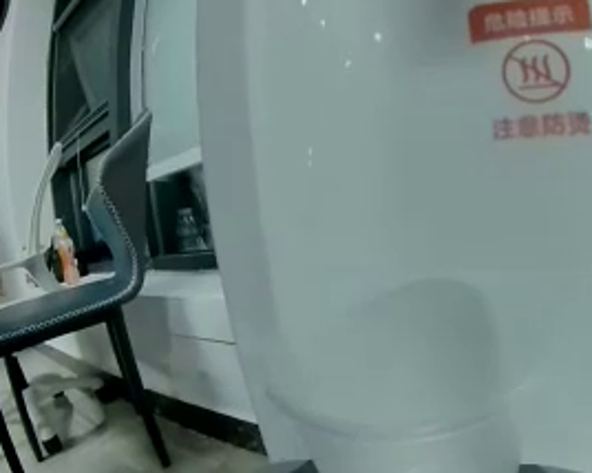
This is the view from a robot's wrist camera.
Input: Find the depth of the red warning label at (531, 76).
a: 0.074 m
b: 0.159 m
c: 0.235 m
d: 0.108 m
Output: a
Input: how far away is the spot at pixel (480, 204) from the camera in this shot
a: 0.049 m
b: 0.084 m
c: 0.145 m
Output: b
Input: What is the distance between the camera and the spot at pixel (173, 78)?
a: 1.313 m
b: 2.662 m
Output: a
